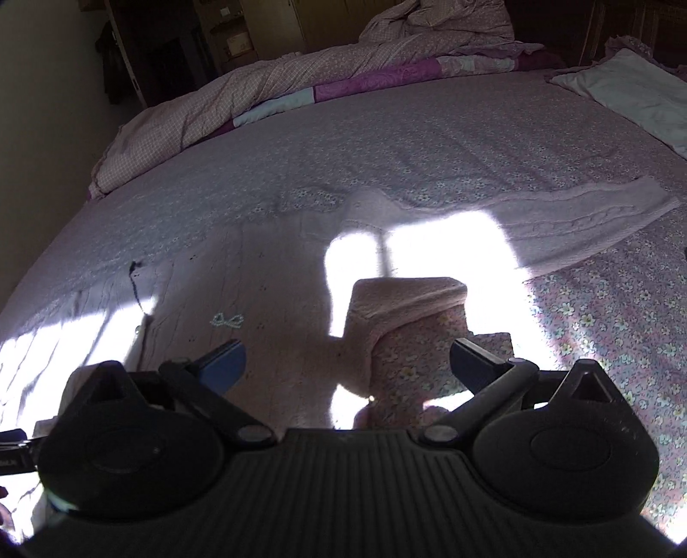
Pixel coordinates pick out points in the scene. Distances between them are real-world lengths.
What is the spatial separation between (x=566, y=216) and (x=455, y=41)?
3.128ft

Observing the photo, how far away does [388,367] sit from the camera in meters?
0.196

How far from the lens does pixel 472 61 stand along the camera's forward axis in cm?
81.6

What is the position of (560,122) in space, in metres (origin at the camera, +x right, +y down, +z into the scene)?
(0.378, -0.255, 0.435)

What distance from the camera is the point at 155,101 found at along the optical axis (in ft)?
7.508

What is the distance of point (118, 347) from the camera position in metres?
0.268

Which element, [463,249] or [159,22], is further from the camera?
[159,22]

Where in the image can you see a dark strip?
(13,462)

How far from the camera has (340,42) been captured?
2.070 metres

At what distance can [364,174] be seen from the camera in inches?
16.19

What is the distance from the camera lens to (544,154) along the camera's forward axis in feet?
1.199

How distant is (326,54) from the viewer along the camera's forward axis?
2.838 ft

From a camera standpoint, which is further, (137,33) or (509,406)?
(137,33)

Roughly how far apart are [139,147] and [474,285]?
104.3 cm

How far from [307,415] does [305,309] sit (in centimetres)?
9.1

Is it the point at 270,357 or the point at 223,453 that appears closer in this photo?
the point at 223,453

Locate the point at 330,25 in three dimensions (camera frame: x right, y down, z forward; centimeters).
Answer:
(-13.3, -186.8, 196.3)

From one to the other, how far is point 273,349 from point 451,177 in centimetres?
28.0
